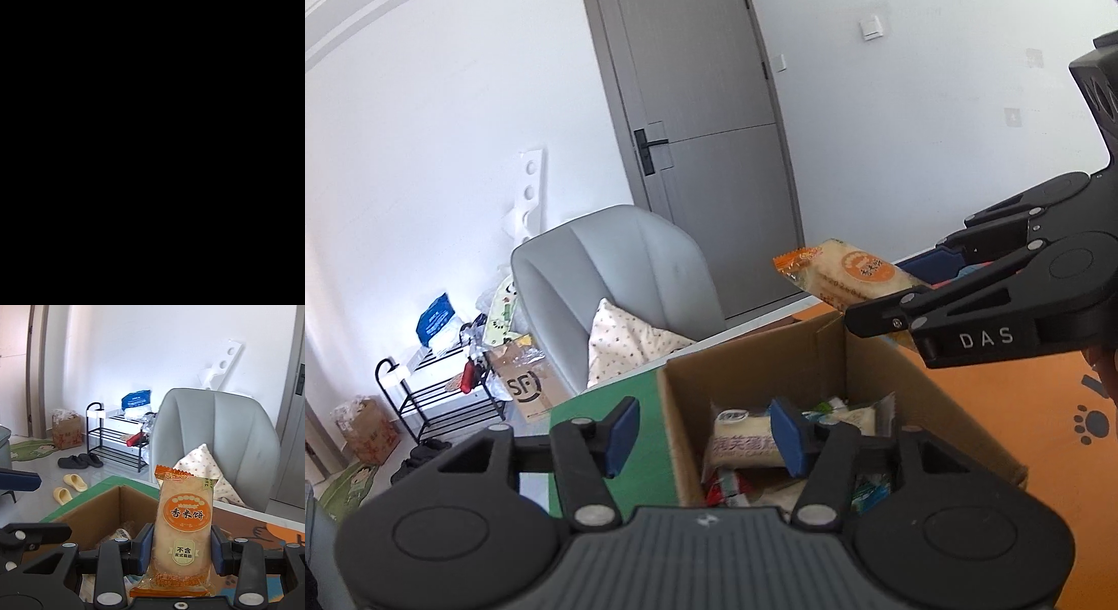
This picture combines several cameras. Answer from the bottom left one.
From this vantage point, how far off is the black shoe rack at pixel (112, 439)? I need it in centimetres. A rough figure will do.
237 cm
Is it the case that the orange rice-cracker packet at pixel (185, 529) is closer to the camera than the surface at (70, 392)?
yes
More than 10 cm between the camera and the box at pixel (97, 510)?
yes
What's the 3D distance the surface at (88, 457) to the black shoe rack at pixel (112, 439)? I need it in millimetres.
304 mm
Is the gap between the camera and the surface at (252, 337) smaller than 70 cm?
no
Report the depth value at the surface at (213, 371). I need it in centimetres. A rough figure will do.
167 cm
